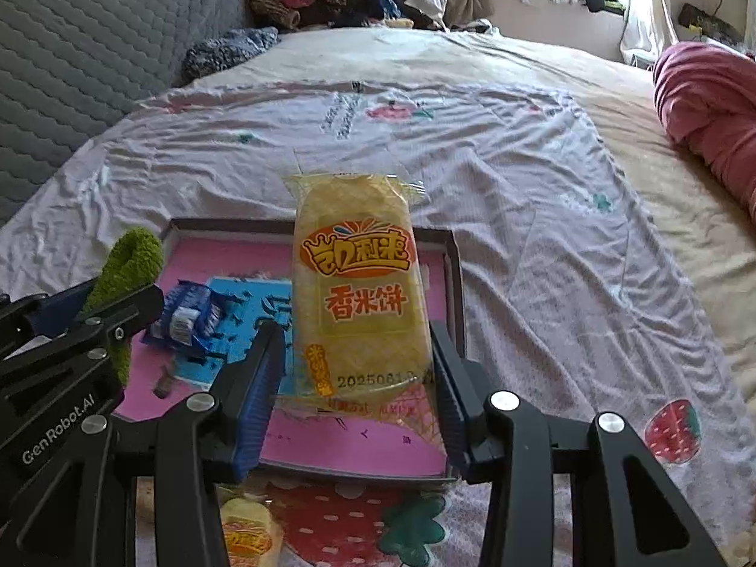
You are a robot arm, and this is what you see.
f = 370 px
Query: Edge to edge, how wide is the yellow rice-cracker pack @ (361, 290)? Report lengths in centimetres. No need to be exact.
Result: I'd estimate 4 cm.
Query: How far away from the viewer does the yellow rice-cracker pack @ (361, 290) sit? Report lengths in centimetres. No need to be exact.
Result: 11 cm from the camera.
